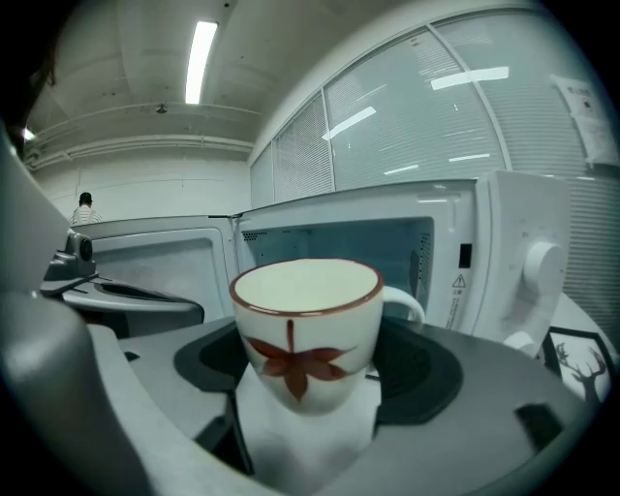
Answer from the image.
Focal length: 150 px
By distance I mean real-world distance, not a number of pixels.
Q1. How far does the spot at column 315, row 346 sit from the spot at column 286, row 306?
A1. 19mm

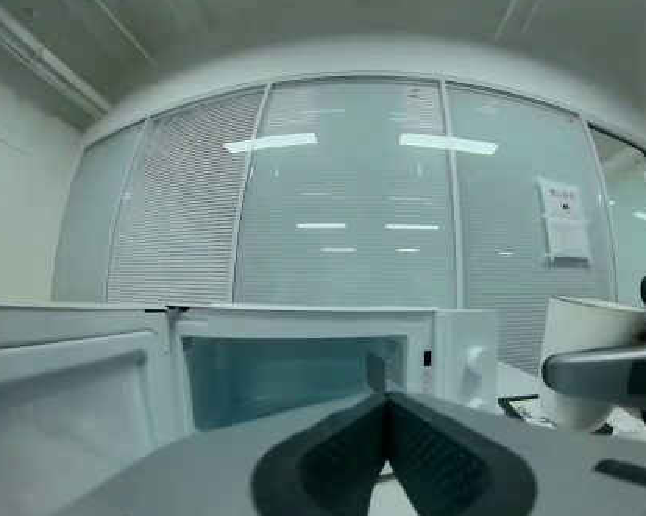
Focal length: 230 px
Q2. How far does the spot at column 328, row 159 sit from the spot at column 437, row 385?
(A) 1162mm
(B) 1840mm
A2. A

